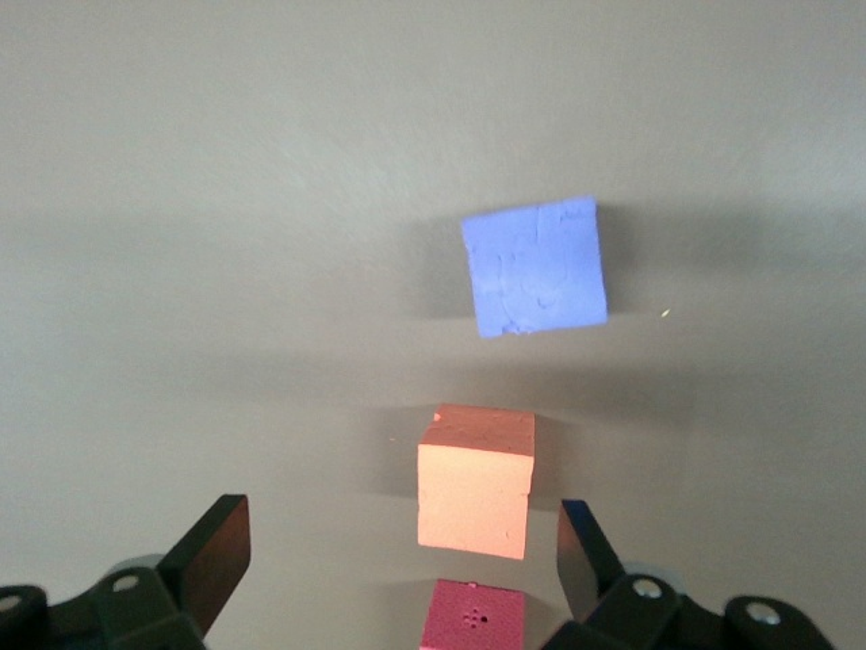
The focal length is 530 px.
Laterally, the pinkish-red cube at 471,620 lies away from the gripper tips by 3.2 centimeters right.
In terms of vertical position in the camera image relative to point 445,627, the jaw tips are further up.
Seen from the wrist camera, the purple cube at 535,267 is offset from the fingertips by 5.6 centimeters right.
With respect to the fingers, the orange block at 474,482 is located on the right.
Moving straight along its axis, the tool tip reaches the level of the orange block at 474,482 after 10.6 centimeters.
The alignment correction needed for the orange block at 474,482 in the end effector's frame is 2.9 centimeters right and 2.6 centimeters down.
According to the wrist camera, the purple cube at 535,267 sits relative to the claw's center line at 8.4 centimeters up.
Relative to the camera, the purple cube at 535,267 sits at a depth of 24.7 centimeters.
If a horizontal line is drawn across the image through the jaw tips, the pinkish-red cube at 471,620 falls below it.
